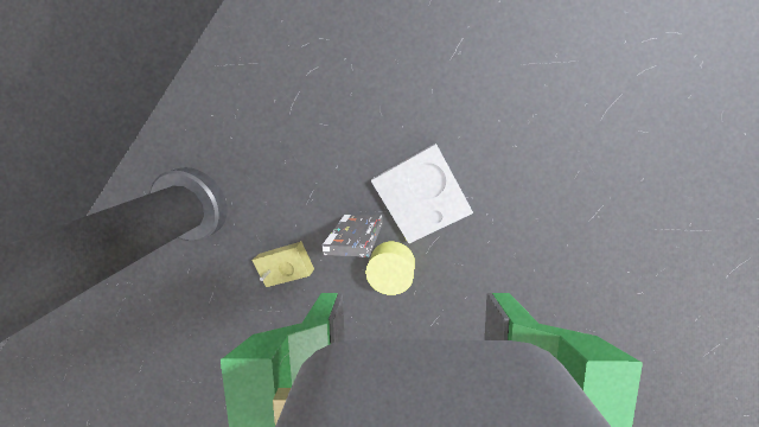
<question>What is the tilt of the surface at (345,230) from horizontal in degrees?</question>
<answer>90°</answer>
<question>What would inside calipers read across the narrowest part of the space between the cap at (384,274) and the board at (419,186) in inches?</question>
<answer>0.4 inches</answer>
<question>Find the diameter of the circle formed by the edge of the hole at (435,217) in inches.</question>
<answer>0.6 inches</answer>
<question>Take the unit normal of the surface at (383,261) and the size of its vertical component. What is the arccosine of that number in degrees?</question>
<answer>1°</answer>
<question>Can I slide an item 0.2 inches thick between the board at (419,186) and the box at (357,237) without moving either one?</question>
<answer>Yes</answer>
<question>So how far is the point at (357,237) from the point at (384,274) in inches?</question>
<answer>2.8 inches</answer>
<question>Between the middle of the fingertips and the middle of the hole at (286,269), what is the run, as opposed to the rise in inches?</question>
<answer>7.6 inches</answer>
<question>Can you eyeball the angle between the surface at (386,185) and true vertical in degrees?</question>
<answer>90°</answer>
